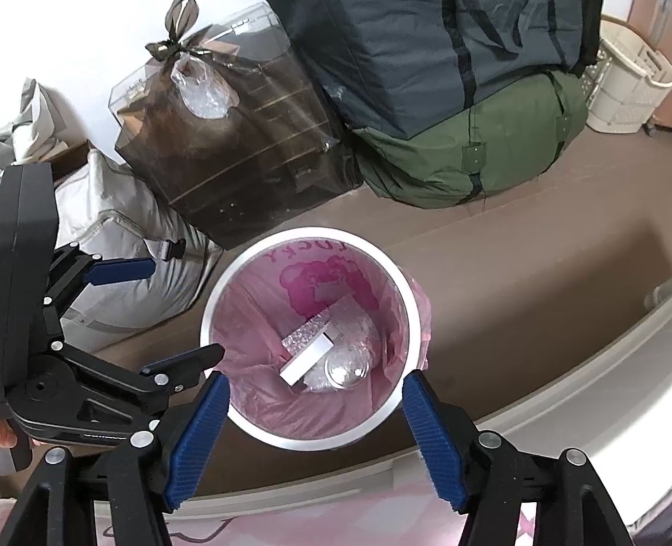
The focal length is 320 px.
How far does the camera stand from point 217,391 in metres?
0.099

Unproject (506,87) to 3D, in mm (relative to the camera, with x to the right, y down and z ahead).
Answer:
(287, -314, 416)

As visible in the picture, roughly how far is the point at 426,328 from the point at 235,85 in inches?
17.23

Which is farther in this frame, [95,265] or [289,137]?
[289,137]

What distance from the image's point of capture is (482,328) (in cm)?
57.0

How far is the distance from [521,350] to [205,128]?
675 mm

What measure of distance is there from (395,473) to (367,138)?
1.675ft

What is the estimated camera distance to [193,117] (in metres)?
0.404

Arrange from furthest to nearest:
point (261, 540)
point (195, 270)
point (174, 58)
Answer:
point (195, 270), point (174, 58), point (261, 540)

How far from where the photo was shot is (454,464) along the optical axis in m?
0.068

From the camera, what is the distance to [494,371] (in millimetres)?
537

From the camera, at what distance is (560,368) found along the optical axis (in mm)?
510

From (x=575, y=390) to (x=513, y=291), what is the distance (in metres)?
0.281

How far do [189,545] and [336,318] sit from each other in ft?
1.339

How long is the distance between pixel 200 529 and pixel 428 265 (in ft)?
1.913

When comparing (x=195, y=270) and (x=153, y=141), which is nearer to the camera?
(x=153, y=141)

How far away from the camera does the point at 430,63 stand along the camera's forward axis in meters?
0.353

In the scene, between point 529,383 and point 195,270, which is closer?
point 529,383

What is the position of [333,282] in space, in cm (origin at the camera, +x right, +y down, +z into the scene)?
(-0.3, 1.4, 47.6)

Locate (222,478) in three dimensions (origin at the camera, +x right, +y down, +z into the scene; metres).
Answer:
(-0.235, 0.428, 0.540)

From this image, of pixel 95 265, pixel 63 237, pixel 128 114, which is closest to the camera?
pixel 95 265

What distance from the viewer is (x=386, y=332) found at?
489 mm

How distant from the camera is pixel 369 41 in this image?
320 millimetres
